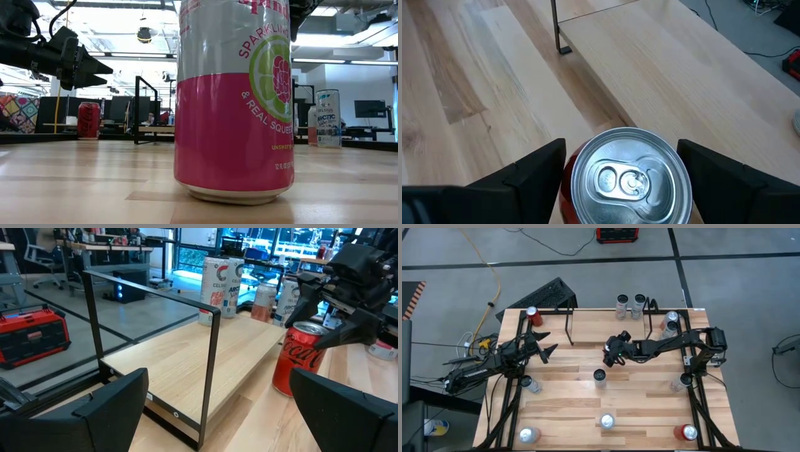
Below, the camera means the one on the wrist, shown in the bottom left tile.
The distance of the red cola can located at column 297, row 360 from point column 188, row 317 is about 105.3 in.
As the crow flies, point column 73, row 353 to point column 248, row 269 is 108.5 in.
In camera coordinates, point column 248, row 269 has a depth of 129.3 in.
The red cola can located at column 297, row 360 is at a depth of 12.8 in.
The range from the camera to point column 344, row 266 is 11.0 in.
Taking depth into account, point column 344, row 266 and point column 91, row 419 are 13.7 in apart.
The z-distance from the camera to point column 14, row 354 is 61.4 in.
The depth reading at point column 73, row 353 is 71.5 in.
